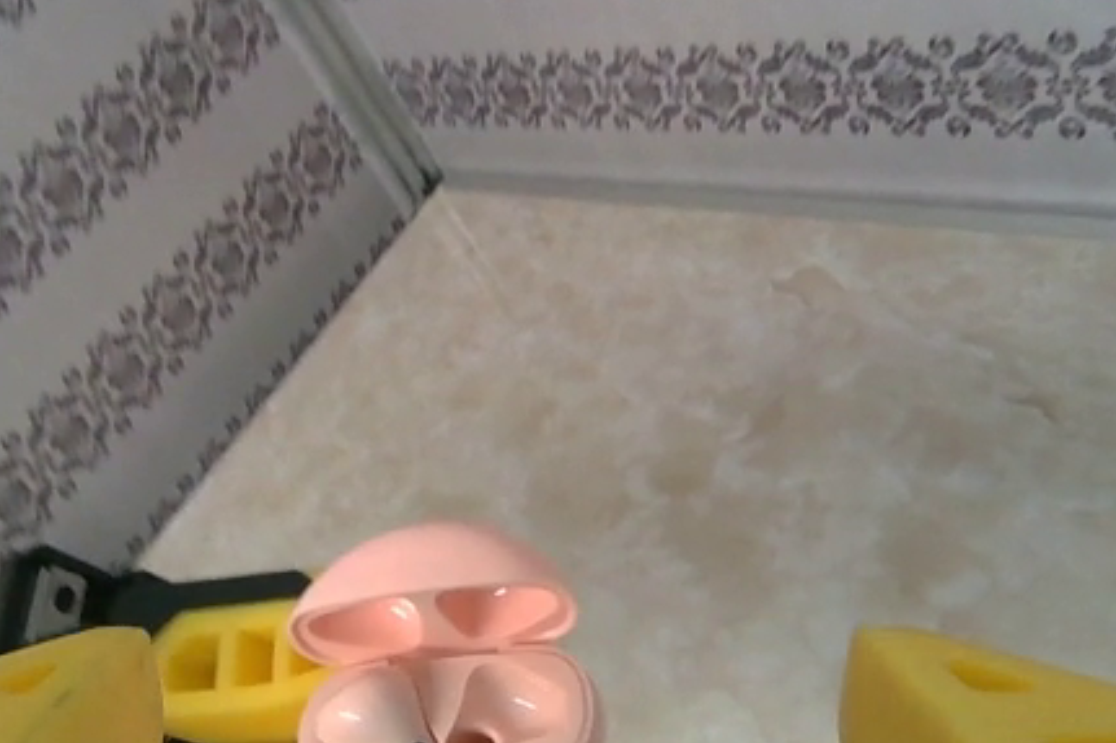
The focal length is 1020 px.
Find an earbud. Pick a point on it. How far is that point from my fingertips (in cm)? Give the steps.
Where the fingertips would meet: pixel (502, 677), depth ≈ 9.3 cm
Earbud: pixel (376, 720), depth ≈ 15.9 cm
Forward = object depth − fingertip depth = 15.9 − 9.3 = 6.6 cm
Right of the fingertips ≈ -1.9 cm
Down from the fingertips ≈ 3.2 cm
Distance = √(forward² + right² + down²) = √(6.6² + (-1.9)² + 3.2²) = 7.6 cm
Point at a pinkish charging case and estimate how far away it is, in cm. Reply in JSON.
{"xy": [451, 604], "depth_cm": 16.4}
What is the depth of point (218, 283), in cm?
81.7
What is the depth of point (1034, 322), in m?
0.52
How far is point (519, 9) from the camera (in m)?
0.72
